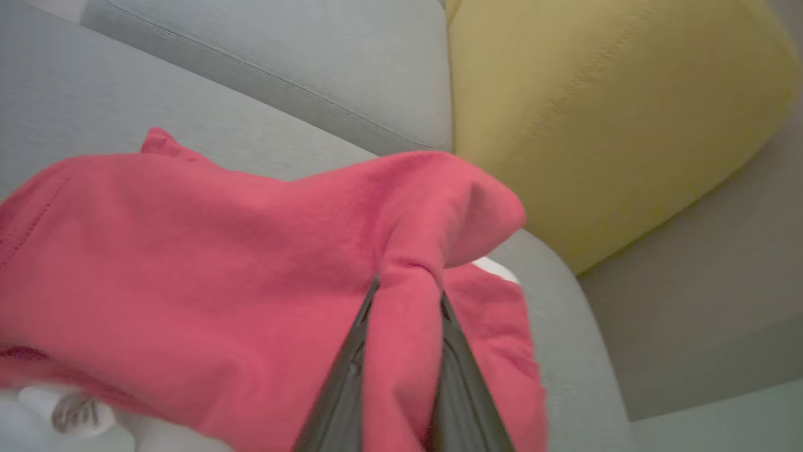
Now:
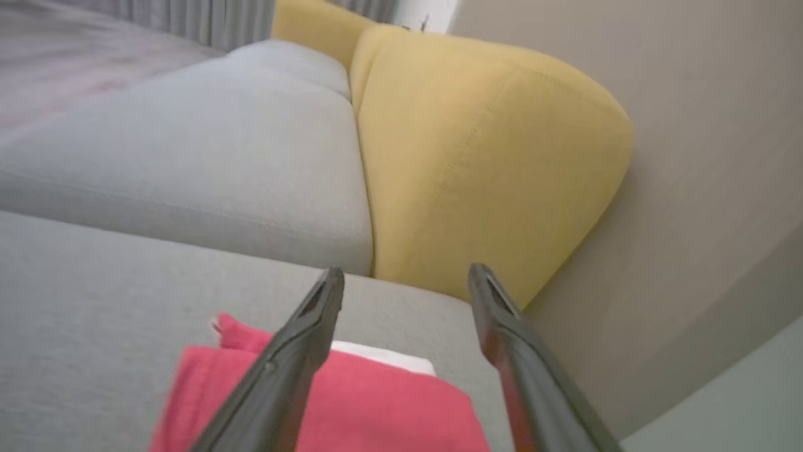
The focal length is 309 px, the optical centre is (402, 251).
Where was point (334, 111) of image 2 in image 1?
[426, 10]
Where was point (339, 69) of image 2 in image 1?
out of view
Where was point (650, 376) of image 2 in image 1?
[717, 357]
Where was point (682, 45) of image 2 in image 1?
out of view
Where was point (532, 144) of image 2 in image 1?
[682, 71]
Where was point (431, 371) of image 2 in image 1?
[518, 283]
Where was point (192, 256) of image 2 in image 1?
[290, 122]
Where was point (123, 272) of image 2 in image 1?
[229, 120]
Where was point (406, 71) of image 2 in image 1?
out of view
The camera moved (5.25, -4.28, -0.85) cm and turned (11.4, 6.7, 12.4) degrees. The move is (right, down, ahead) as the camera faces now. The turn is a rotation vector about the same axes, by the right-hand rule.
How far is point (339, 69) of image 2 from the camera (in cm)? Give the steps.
Match in image 1: out of view, so can't triangulate
Depth ≈ 186.9 cm
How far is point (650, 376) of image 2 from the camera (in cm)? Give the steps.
Match in image 1: (717, 357)
Lens distortion: too large to triangulate
Depth ≈ 41.0 cm
